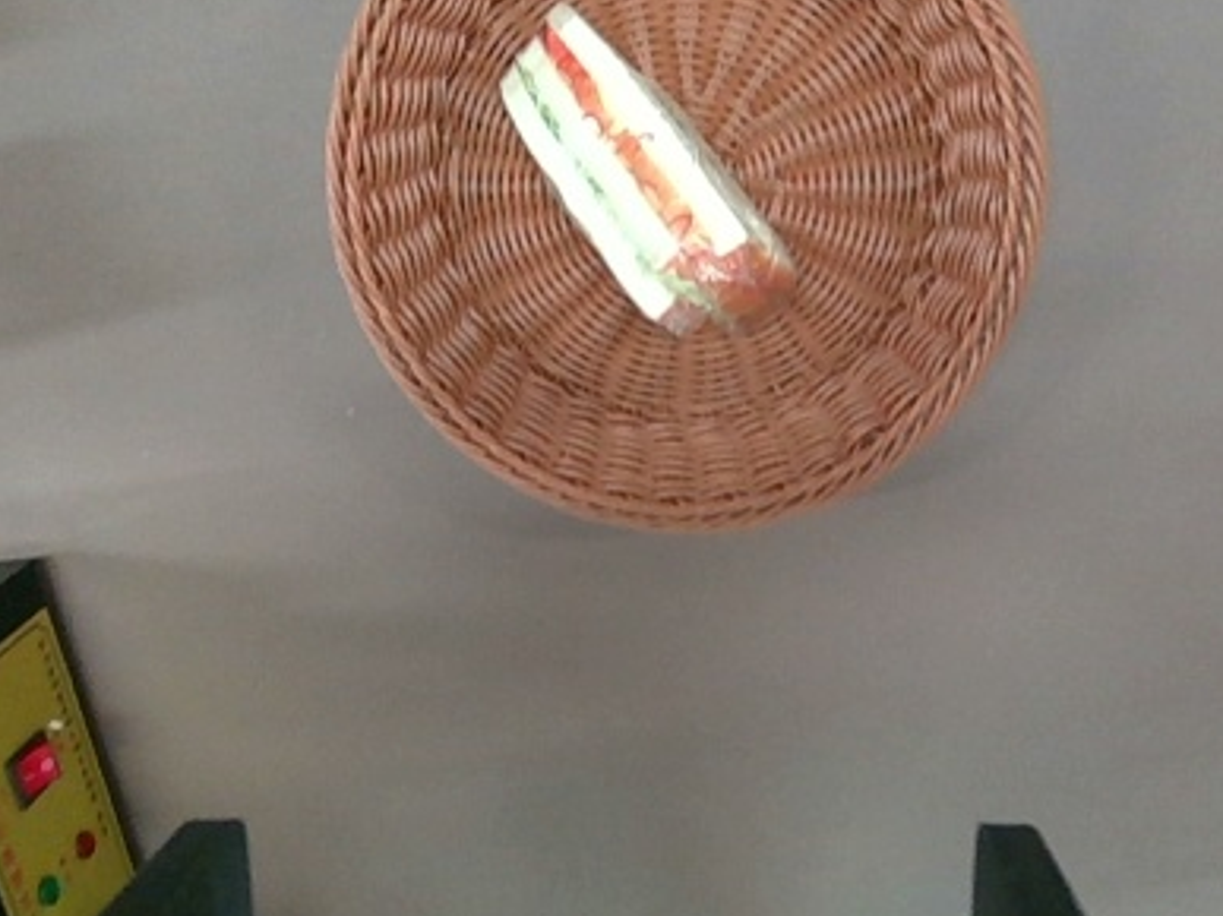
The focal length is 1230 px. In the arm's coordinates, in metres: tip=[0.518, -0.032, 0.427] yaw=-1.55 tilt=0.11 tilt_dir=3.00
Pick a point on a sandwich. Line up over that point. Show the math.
Sandwich: pixel (646, 178)
Spot straight below the gripper: (697, 313)
Gap right in the image ≈ -0.015 m
Gap up in the image ≈ 0.068 m
Image right, in the arm's axes = (cos(yaw), sin(yaw)) = (cos(-1.55), sin(-1.55)) = (0.021, -1.000)
Image up, in the arm's axes = (-sin(yaw), cos(yaw)) = (1.000, 0.021)
Move = gap right × image right + gap up × image up = -0.015 × (0.021, -1.000) + 0.068 × (1.000, 0.021) = (0.068, 0.016) m
New position = tip + move = (0.518, -0.032) + (0.068, 0.016) = (0.586, -0.016) m
Distance to move = √(0.068² + 0.016²) = 0.070 m
Lined up before moving (within 0.02 m)? 0.070 ≥ 0.02, so no
